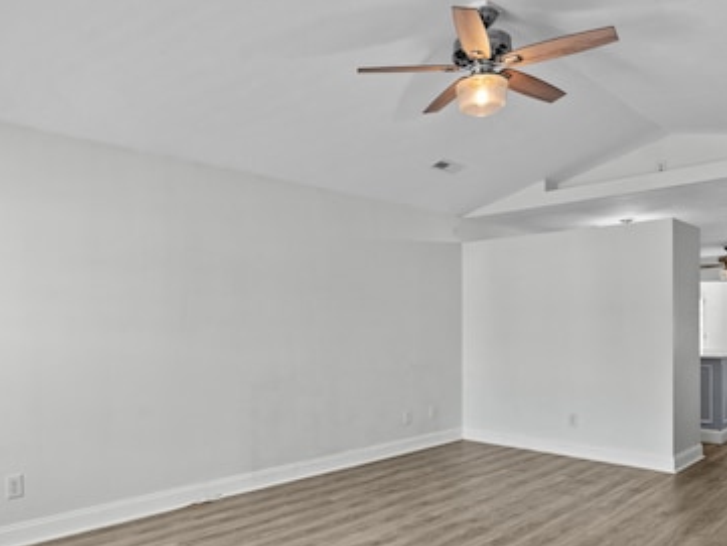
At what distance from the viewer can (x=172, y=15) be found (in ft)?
9.96

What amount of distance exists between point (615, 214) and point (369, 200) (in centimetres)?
298

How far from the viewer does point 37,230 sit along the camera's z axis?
3613mm

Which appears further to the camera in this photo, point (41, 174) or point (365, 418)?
point (365, 418)

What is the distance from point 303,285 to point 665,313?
3.14 m

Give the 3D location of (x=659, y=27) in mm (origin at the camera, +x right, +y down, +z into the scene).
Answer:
(1525, -1258, 3431)

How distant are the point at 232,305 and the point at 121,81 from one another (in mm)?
1768

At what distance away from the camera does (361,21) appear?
134 inches

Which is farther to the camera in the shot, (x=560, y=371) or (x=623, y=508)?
(x=560, y=371)

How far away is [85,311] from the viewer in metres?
3.77

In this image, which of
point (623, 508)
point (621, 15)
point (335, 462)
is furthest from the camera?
point (335, 462)

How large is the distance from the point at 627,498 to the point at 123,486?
355 centimetres

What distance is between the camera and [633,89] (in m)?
4.55

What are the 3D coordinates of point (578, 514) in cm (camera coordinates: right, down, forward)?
(144, 163, 412)

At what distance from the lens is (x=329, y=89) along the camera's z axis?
4.02m

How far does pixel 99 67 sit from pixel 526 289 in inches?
178

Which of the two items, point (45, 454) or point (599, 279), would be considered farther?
point (599, 279)

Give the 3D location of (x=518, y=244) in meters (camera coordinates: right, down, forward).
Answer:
(1.57, -0.27, 6.50)

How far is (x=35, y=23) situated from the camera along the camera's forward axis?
9.48ft

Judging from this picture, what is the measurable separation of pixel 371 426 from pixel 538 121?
293cm

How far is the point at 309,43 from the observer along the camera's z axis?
3495 mm

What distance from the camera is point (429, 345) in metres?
6.34

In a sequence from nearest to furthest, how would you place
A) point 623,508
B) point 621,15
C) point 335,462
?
point 621,15
point 623,508
point 335,462
